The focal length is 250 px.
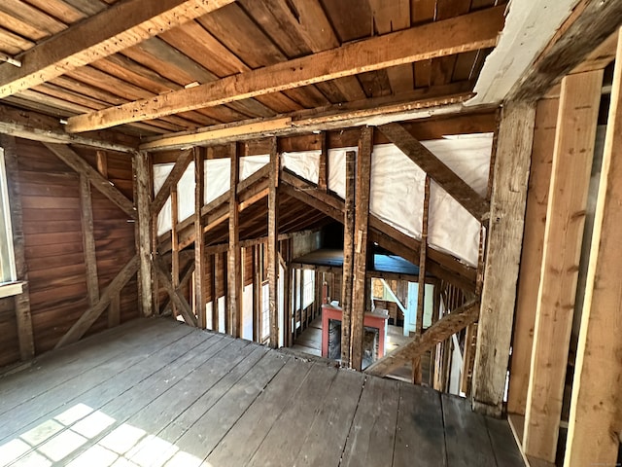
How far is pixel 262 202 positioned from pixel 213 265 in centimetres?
233

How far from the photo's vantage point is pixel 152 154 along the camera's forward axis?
3152 mm

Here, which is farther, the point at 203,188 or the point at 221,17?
the point at 203,188

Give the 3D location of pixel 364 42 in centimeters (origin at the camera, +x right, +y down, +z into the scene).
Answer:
(27, -94, 122)

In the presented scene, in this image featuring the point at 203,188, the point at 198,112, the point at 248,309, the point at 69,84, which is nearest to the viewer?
the point at 69,84

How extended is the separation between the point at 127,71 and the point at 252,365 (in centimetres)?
244

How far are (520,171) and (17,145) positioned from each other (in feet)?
13.5

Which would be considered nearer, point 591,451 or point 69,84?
point 591,451

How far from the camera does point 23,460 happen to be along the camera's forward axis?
4.53 ft

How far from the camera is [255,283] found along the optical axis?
6.04 metres

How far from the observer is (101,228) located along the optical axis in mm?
2936

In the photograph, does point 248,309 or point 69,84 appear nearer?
point 69,84

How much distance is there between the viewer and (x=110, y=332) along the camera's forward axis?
2938mm

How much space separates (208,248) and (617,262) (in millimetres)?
4146

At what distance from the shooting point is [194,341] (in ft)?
8.96

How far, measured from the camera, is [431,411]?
1.78 metres

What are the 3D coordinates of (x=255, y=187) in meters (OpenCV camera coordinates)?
(-0.60, -0.50, 2.66)

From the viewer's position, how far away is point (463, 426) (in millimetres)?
1639

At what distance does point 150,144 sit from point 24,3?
2.05 m

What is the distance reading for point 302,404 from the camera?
6.00 ft

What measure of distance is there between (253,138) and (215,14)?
1.40m

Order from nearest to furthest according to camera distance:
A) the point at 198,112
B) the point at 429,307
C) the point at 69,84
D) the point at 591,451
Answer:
1. the point at 591,451
2. the point at 69,84
3. the point at 198,112
4. the point at 429,307

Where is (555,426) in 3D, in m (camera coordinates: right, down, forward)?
(1.32, 1.04, 1.34)
